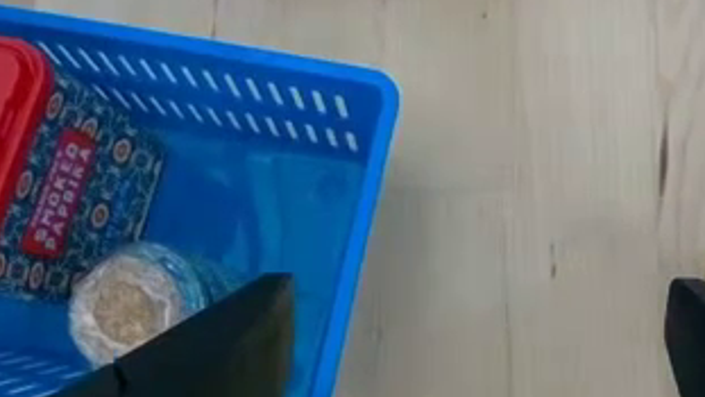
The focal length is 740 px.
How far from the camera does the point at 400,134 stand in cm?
25.9

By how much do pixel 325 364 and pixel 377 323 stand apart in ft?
0.196

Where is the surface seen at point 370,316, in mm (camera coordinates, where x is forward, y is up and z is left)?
(247, -39, -7)

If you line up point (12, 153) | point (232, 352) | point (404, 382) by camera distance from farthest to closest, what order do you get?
point (404, 382) → point (12, 153) → point (232, 352)

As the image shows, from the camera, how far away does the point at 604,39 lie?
0.837ft

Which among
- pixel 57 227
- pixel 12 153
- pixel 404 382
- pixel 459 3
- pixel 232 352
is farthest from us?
pixel 459 3

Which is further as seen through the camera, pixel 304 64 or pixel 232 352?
pixel 304 64

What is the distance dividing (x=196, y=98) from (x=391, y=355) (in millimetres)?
105

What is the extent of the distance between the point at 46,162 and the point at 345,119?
85 millimetres

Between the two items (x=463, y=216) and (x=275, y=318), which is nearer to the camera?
(x=275, y=318)

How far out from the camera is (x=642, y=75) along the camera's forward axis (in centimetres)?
25.0

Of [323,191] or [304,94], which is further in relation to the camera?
[323,191]

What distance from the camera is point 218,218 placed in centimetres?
26.2

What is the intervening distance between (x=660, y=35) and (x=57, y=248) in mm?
211

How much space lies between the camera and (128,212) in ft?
0.832

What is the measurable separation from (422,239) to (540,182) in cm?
4.5

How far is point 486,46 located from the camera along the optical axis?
0.262 m

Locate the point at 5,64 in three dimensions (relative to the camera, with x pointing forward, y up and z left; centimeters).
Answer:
(19.3, 3.4, 8.8)

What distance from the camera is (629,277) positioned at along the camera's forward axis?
23.5 cm

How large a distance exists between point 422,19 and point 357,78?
0.252 ft

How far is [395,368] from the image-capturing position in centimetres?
24.2

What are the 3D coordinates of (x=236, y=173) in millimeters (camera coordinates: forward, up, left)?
(264, 9, 40)

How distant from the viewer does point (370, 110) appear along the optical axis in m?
0.216
